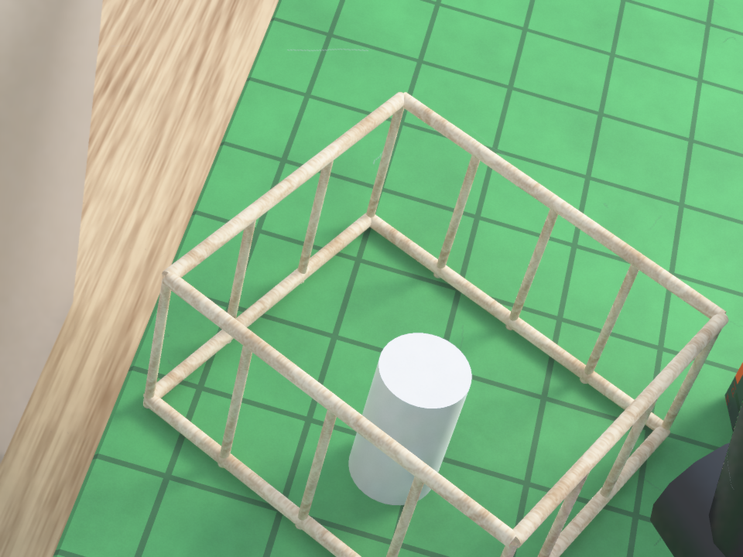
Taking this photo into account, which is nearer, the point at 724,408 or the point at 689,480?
the point at 689,480

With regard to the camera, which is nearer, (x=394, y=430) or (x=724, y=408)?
(x=394, y=430)

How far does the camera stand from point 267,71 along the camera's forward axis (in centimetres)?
102.1

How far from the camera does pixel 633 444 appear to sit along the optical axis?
831mm

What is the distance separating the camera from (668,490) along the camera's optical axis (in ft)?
2.26

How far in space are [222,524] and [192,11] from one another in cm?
147.5

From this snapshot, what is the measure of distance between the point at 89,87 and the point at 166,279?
89.5 centimetres

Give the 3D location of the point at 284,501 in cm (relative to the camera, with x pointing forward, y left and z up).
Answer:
(82.8, 3.9, -10.0)

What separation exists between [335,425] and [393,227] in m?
0.13

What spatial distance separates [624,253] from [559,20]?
0.29 metres

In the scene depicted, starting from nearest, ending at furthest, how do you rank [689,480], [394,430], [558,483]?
[689,480] → [558,483] → [394,430]

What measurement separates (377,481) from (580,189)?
0.809 ft

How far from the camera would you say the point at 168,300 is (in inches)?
31.48

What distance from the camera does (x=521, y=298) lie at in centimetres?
91.1

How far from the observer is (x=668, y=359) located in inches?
36.89

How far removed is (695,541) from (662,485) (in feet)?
0.68

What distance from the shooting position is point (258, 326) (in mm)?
901

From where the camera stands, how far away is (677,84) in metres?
1.08

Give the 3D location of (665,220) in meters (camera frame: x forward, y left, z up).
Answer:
(1.002, -0.160, 0.031)

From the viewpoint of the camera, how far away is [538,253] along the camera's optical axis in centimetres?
88.6

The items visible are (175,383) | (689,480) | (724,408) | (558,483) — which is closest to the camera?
(689,480)

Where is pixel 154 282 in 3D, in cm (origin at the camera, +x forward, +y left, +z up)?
(193.8, 22.9, -0.4)

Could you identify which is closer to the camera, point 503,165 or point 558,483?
point 558,483
